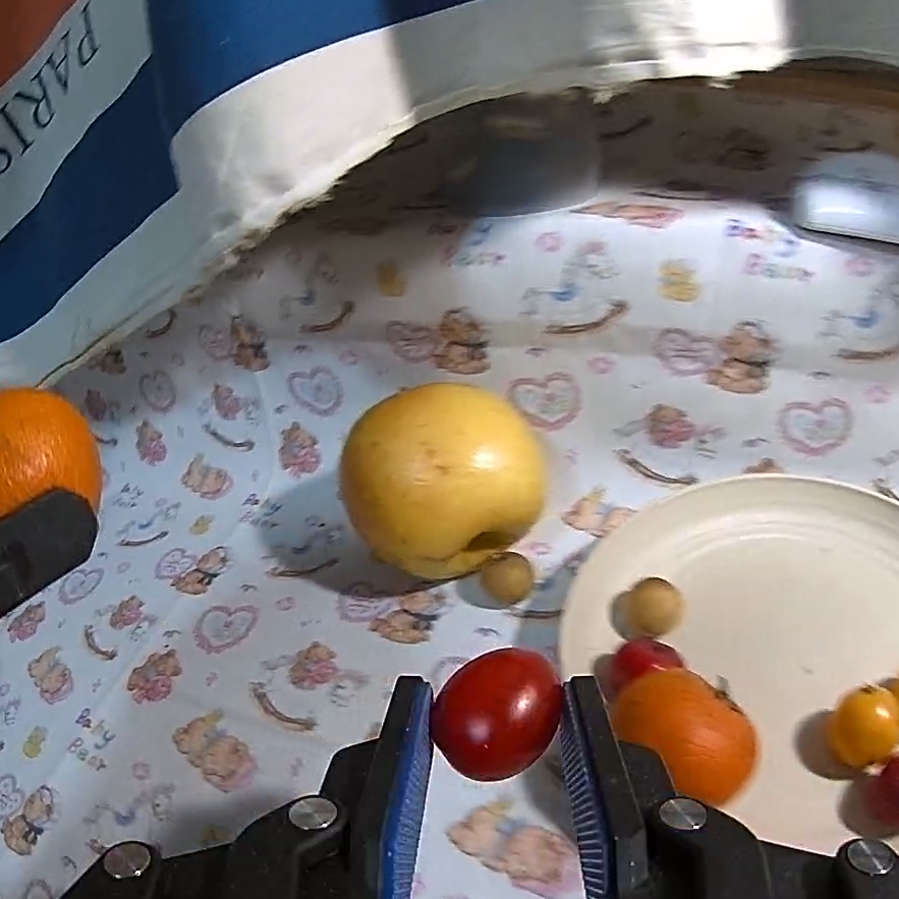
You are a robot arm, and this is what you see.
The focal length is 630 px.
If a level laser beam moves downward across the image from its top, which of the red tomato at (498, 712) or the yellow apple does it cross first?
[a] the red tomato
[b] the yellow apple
b
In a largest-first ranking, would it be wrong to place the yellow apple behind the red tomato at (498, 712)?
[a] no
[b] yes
b
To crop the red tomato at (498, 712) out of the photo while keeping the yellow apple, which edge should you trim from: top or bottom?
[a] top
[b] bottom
b
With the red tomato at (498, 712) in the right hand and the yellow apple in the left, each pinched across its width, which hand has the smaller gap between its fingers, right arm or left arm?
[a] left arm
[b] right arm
b
